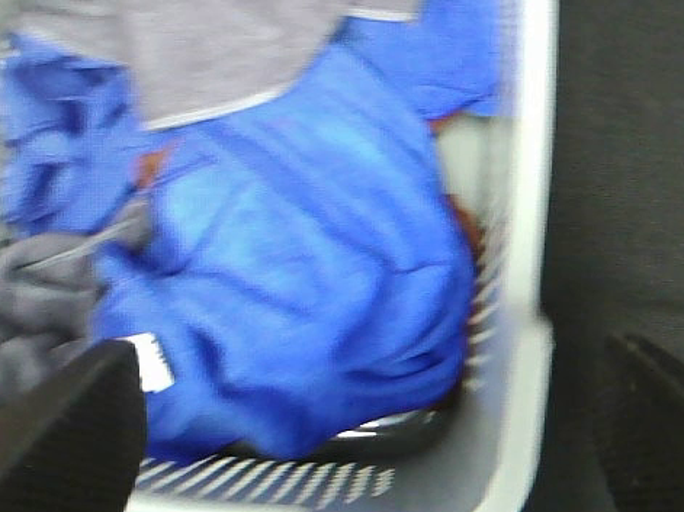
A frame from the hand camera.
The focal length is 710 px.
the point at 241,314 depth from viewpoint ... 34 cm
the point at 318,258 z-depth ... 36 cm
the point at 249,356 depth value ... 34 cm
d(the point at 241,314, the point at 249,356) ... 2 cm
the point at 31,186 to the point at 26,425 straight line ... 32 cm
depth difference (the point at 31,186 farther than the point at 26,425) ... 29 cm
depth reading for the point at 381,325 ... 35 cm
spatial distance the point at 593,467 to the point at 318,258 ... 19 cm
